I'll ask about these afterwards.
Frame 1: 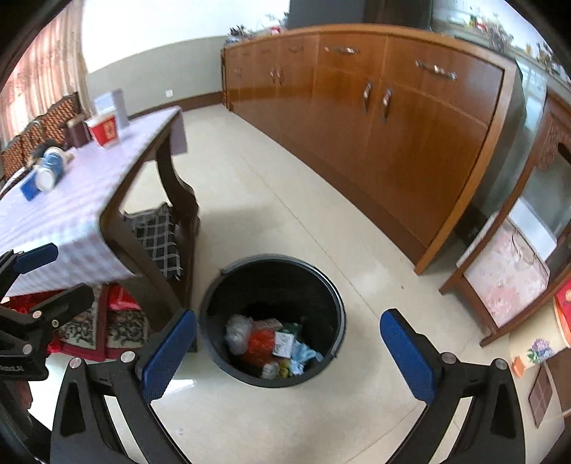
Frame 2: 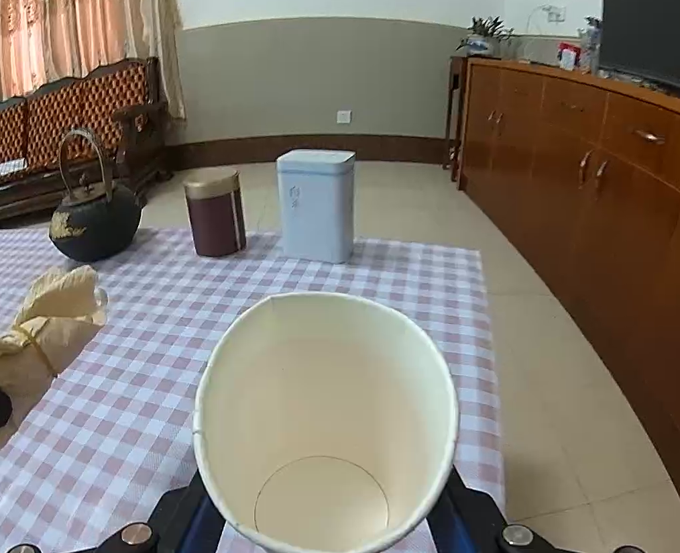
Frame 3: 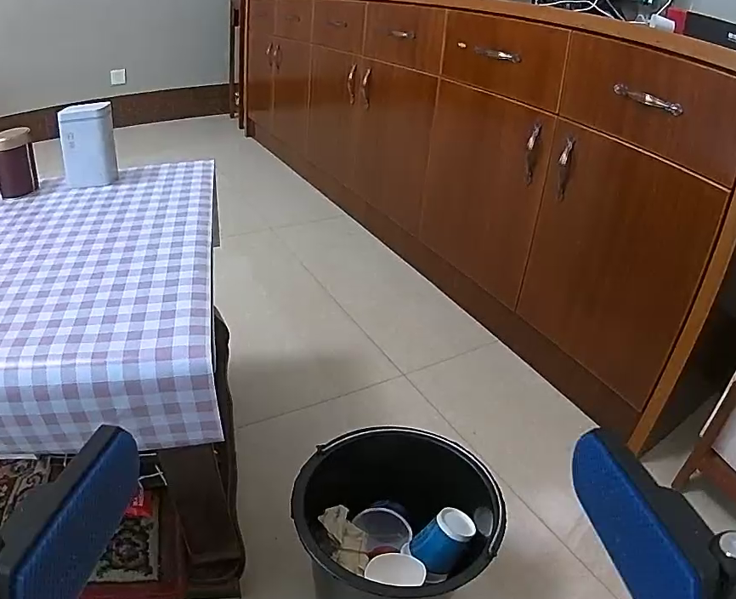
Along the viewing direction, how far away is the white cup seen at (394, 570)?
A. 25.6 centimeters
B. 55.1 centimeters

B.

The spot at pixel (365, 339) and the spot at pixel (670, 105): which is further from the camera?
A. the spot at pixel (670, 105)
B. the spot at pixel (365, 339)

B.

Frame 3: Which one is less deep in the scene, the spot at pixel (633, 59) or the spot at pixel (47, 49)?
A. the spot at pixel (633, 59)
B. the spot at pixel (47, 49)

A.

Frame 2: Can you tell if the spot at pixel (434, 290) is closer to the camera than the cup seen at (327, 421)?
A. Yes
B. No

B.

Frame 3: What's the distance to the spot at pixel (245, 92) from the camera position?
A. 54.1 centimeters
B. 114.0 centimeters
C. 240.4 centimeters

C.

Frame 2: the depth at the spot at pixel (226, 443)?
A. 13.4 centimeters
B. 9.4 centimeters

B.

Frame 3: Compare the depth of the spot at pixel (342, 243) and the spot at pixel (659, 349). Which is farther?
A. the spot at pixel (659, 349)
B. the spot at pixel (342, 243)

B.

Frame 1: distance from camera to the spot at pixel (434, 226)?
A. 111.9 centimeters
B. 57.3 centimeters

B.

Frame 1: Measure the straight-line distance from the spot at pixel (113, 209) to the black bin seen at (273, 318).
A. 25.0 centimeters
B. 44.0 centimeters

B.

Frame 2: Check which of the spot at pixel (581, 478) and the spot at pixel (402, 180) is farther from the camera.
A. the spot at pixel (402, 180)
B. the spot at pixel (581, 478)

A.

